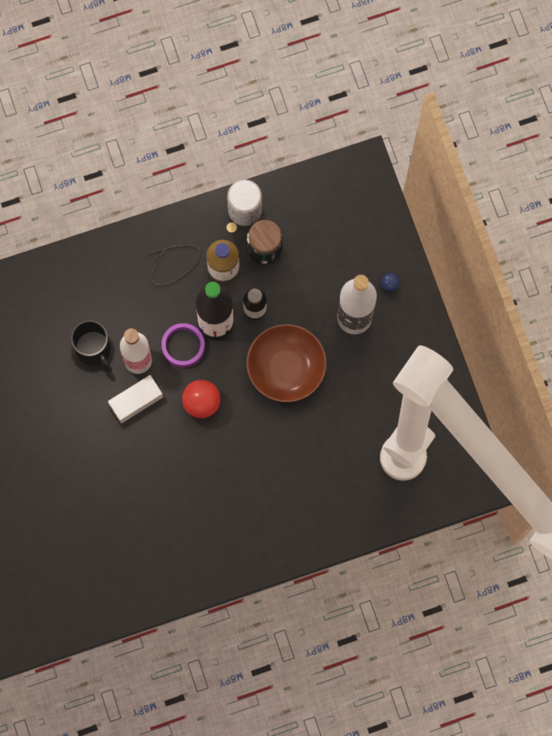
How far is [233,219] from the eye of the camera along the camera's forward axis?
446.1 cm

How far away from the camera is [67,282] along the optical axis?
444.7 centimetres

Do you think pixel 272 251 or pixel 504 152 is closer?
pixel 272 251

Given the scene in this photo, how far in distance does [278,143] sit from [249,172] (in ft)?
0.370

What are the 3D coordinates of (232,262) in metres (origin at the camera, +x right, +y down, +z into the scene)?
(-0.093, -0.225, 4.349)

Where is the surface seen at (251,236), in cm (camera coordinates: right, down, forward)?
(-5.3, -28.2, 436.9)

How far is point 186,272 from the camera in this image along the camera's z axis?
4449mm

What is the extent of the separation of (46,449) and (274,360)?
0.527m

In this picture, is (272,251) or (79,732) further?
(79,732)

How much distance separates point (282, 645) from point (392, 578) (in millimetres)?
327

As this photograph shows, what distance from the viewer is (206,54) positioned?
549.3cm

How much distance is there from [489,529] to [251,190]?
1.303m

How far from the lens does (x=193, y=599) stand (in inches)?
169.27

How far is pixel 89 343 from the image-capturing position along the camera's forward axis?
441.4 centimetres

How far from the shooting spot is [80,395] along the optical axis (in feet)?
14.413

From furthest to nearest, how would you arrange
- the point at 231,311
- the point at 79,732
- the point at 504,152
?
the point at 504,152 → the point at 79,732 → the point at 231,311

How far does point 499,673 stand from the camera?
513.9cm
